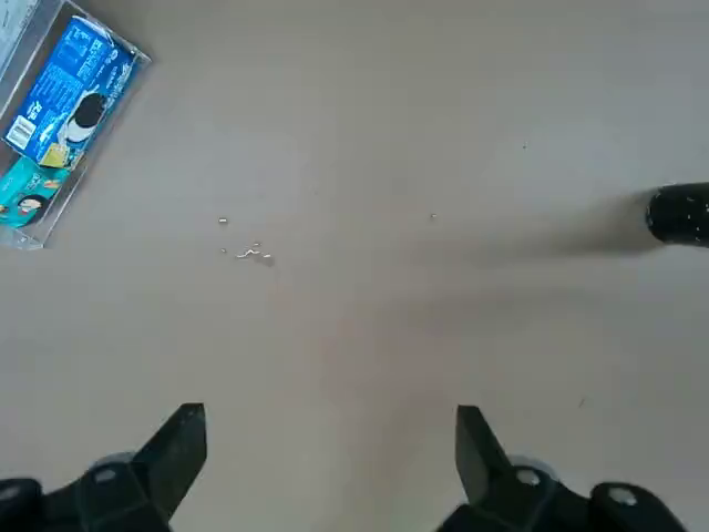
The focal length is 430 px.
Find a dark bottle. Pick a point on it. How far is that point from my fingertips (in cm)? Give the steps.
Where the fingertips would meet: at (333, 411), depth: about 15.6 cm
Dark bottle: at (678, 211), depth: about 56.6 cm
Forward = object depth - fingertip depth = 56.6 - 15.6 = 41.0 cm
Right of the fingertips: about 43.6 cm
Down from the fingertips: about -13.2 cm
Distance = sqrt(forward^2 + right^2 + down^2) = sqrt(41.0^2 + 43.6^2 + (-13.2)^2) = 61.3 cm
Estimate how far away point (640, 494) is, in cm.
8.7
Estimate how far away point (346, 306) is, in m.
0.63
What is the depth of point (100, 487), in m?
0.09
